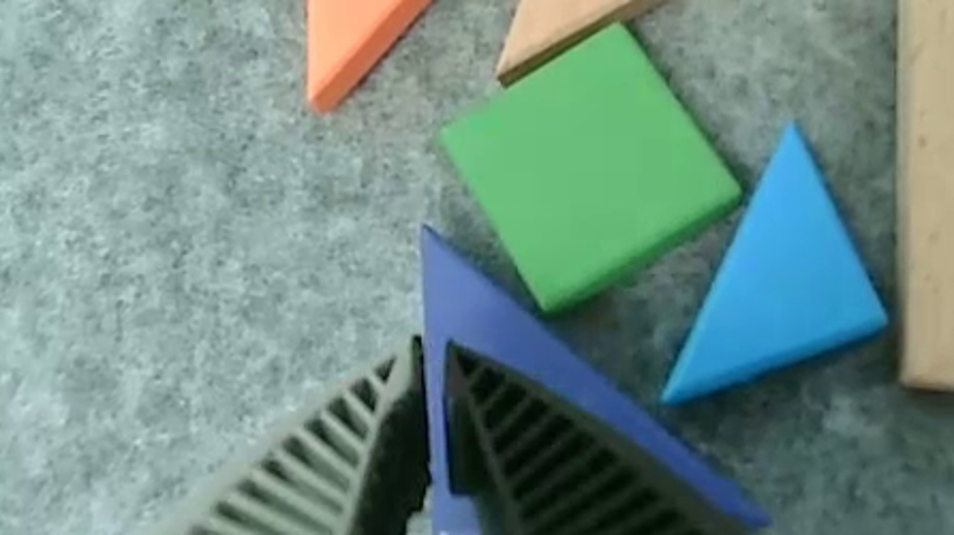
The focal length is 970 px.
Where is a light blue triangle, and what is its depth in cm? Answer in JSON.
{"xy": [775, 281], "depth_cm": 13.7}
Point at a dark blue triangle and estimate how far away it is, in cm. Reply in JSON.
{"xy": [471, 302], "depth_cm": 13.8}
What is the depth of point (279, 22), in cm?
17.6
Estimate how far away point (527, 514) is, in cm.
9.2
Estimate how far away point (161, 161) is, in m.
0.17
